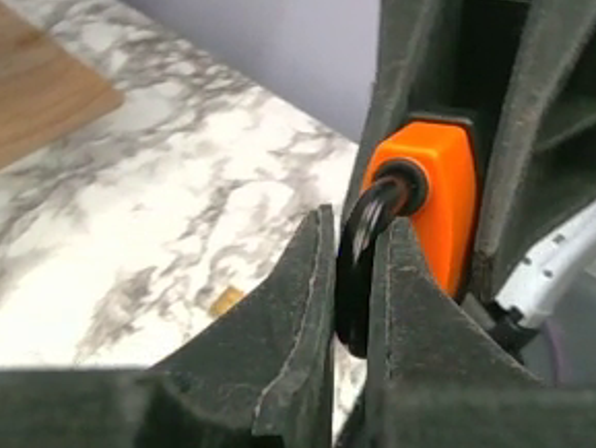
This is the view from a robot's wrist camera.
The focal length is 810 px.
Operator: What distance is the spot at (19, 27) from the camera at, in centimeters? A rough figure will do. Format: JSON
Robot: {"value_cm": 85}
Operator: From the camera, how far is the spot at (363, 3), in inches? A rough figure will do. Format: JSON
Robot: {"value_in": 34}
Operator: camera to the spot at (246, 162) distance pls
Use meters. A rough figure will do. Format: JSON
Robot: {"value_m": 0.85}
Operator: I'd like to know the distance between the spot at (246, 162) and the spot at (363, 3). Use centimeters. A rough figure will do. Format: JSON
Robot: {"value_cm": 22}
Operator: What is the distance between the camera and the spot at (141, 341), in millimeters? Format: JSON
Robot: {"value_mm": 675}
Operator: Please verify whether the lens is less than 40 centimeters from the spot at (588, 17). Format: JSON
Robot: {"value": true}
